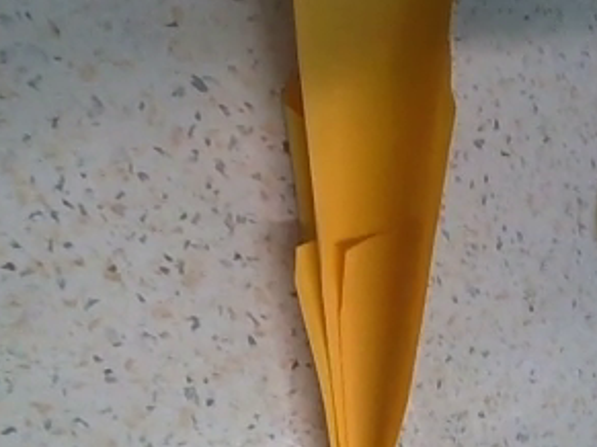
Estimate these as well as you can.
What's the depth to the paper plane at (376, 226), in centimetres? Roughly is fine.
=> 23 cm
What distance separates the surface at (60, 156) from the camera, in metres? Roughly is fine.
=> 0.19 m
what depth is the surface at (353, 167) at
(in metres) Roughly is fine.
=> 0.22 m
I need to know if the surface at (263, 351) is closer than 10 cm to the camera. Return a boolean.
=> False
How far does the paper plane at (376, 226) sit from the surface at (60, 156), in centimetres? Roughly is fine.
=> 9 cm
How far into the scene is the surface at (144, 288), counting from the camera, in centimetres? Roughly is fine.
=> 20 cm
